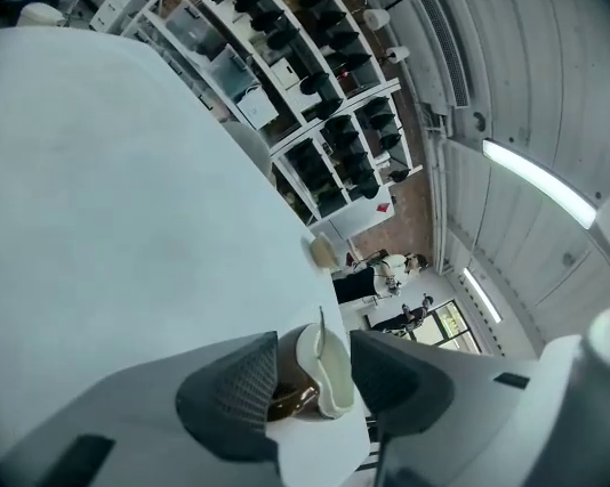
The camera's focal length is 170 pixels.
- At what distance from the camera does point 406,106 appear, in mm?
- Approximately 1978 millimetres.
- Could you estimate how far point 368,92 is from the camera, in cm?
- Approximately 134.2 centimetres.
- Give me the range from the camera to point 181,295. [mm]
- Approximately 130 millimetres.
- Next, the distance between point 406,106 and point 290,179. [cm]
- Approximately 214.8 centimetres.
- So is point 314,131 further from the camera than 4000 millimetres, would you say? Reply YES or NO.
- NO.
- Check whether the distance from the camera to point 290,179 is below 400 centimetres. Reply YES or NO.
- YES.
